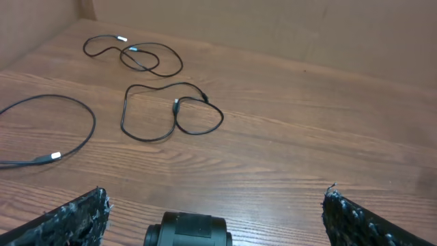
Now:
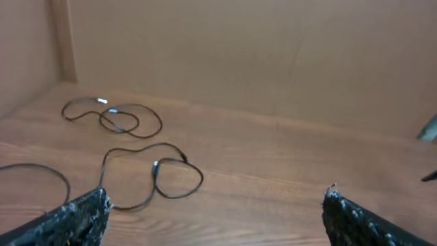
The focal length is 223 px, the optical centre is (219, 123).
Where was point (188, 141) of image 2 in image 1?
[209, 82]
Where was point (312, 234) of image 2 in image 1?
[329, 176]
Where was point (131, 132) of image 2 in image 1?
[152, 70]
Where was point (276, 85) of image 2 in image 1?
[307, 26]
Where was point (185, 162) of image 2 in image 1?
[206, 102]
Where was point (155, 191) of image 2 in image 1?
[175, 127]
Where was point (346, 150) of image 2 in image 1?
[377, 101]
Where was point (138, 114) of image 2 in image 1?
[159, 53]
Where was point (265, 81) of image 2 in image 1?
[295, 21]
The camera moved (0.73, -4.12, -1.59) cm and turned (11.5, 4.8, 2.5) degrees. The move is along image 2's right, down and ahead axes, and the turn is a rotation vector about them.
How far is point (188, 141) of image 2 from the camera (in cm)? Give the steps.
In image 1: (209, 82)
Lens distortion: small
With the camera's turn undone = (209, 82) rotated by (-11.5, -4.8, -2.5) degrees = (190, 128)
Shift in y = 128 - 141 = -13 px
Pixels from centre = 128 - 123 = 5 px
Depth = (focal length * move down - pixels from centre * move ahead) / shift = (223 * (-4.12) - 5 * (-1.59)) / (-13) = (-918.76 - (-7.95)) / (-13) = -910.81 / (-13) = 70.1 cm
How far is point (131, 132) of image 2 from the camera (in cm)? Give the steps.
In image 1: (152, 70)
Lens distortion: small
With the camera's turn undone = (152, 70) rotated by (-11.5, -4.8, -2.5) degrees = (132, 118)
Shift in y = 118 - 132 = -14 px
Pixels from centre = 118 - 123 = -5 px
Depth = (focal length * move down - pixels from centre * move ahead) / shift = (223 * (-4.12) - (-5) * (-1.59)) / (-14) = (-918.76 - 7.95) / (-14) = -926.71 / (-14) = 66.2 cm
